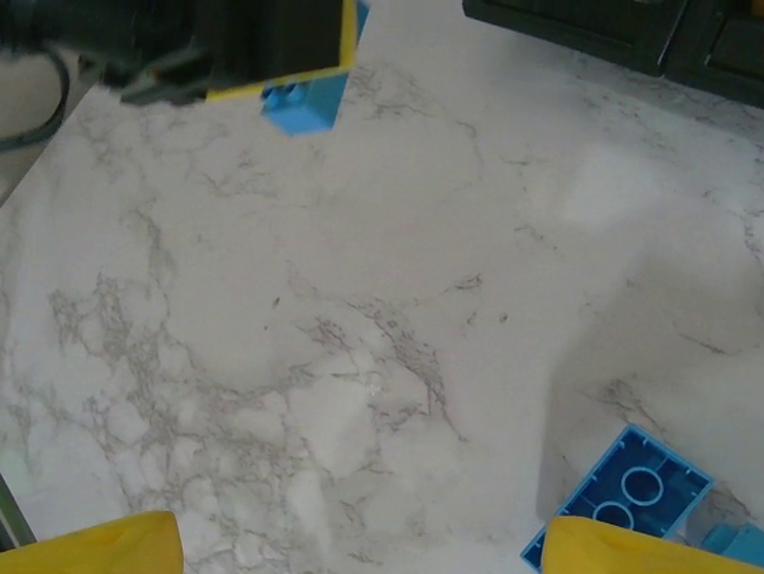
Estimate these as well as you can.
distance from fingertips to the blue brick at (641, 488)? Roughly is fine.
Answer: approx. 6 inches
